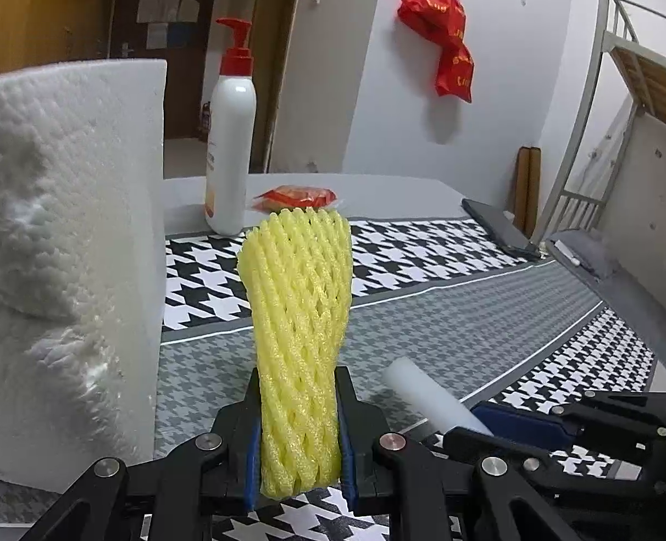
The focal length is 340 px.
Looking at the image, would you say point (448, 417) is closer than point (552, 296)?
Yes

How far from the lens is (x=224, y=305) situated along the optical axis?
230mm

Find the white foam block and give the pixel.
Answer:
(5, 260)

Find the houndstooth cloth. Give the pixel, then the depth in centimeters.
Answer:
[434,325], 26.0 centimeters

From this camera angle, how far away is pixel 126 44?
236.1cm

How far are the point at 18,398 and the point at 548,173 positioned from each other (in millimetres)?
2664

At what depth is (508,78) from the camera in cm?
152.8

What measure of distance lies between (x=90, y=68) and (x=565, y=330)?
411 mm

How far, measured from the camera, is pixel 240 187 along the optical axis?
0.943 ft

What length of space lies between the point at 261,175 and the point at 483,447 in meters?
0.424

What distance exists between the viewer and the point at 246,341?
0.677 feet

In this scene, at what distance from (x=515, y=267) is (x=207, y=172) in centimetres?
37.6

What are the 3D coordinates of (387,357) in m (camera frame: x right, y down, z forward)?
(0.038, 0.058, 0.222)

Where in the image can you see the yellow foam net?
[297, 342]

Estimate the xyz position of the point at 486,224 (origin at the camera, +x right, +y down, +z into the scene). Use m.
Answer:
(0.232, -0.070, 0.472)

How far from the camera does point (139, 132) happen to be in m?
0.115

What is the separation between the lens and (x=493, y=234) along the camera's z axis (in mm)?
449

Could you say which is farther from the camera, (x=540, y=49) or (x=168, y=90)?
(x=168, y=90)

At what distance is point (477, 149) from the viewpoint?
173.3 cm

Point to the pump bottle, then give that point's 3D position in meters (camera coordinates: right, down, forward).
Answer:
(231,150), at (-0.083, -0.102, 0.262)

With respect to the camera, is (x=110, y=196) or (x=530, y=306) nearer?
(x=110, y=196)
